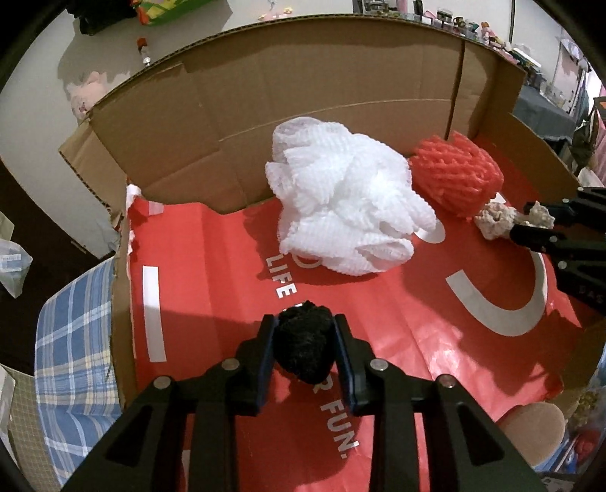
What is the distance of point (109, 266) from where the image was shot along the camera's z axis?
185 millimetres

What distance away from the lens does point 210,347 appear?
11.6 cm

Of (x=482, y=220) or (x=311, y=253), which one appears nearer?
(x=311, y=253)

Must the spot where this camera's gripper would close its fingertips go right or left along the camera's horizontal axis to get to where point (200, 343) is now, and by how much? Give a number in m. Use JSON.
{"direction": "left", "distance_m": 0.057}

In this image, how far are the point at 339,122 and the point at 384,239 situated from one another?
96mm

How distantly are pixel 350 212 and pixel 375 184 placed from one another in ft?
0.064

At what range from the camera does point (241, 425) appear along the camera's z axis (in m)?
0.102

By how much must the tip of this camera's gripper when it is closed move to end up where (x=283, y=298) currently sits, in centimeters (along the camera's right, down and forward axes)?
(-1.3, -1.2, 1.8)

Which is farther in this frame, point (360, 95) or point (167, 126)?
point (360, 95)

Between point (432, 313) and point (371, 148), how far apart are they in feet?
0.350

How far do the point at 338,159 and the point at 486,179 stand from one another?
122 mm

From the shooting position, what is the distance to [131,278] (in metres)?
0.103

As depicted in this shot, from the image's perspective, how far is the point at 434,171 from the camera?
0.489 feet

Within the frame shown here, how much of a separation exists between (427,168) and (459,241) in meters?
0.062

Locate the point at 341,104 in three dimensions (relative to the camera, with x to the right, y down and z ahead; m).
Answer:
(0.027, -0.110, 0.133)

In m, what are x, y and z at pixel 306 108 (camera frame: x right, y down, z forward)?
(0.002, -0.102, 0.129)

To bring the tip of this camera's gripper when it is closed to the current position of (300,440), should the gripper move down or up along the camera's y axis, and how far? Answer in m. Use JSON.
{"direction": "down", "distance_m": 0.067}

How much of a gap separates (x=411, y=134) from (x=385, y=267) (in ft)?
0.442

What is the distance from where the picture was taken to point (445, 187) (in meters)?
0.148

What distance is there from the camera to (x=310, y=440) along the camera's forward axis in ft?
0.342

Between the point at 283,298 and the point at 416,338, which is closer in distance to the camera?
the point at 416,338

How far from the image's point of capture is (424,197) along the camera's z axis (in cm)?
17.3

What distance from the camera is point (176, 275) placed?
12.8 cm

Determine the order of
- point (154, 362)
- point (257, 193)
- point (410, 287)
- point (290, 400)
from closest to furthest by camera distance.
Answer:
point (154, 362)
point (290, 400)
point (410, 287)
point (257, 193)

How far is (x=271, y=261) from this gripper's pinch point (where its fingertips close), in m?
0.052

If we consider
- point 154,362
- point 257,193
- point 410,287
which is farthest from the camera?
point 257,193

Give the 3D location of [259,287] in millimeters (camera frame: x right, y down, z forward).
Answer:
(-30, 16, 154)
